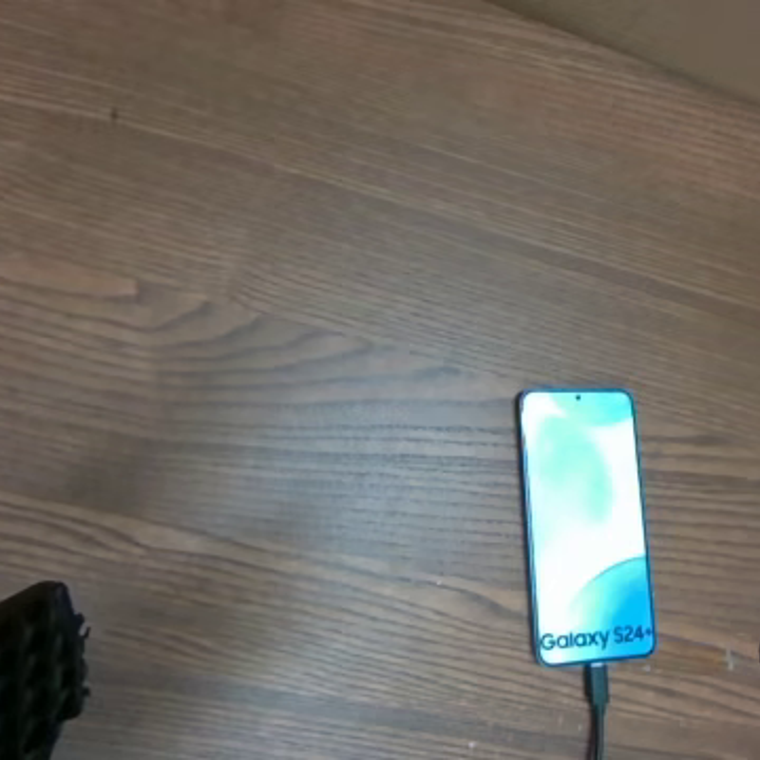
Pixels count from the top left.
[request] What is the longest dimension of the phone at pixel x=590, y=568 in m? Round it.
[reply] Roughly 0.16 metres.
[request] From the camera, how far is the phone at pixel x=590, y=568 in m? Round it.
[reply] Roughly 0.40 metres.
